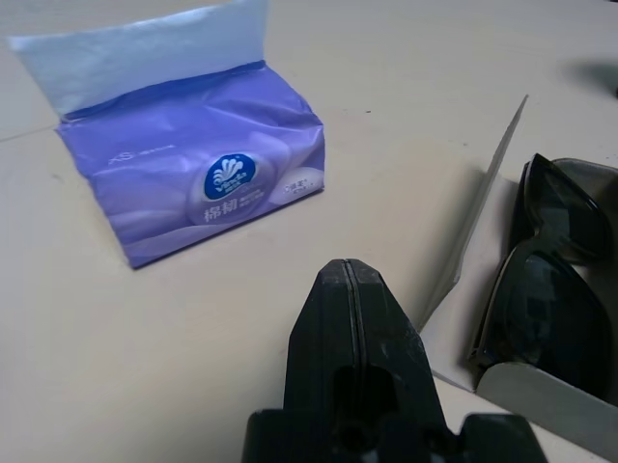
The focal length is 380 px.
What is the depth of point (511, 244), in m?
0.191
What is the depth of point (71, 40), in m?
0.146
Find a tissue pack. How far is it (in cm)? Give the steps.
Position in the image: (193, 182)
Edges: (139, 22), (227, 228)
Size in the image = sqrt((227 - 139)^2 + (228 - 22)^2) = 224 px
True size ≈ 10.1 cm
Depth = focal length * true size / size in the image = 380 * 10.1 / 224 = 17.1 cm
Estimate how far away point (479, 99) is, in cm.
32.0
